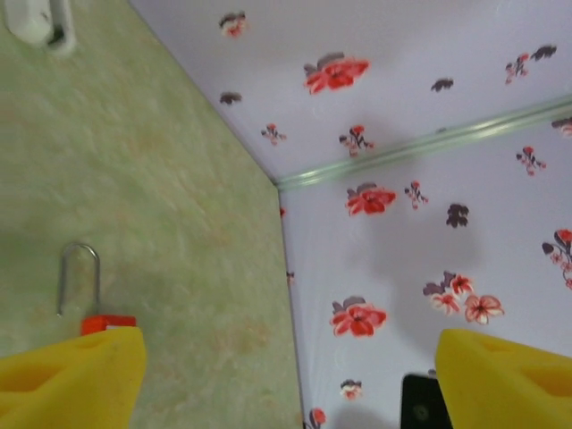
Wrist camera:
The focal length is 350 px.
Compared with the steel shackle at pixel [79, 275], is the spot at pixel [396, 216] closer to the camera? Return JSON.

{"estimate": false}

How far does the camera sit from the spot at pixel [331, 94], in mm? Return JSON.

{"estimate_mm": 676}

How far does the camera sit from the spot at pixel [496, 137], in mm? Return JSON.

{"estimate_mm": 799}

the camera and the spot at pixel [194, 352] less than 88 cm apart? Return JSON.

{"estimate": true}

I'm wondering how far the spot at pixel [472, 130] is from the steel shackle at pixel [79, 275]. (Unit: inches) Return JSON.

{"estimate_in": 32.6}

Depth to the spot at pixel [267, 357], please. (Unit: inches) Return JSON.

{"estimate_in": 23.1}

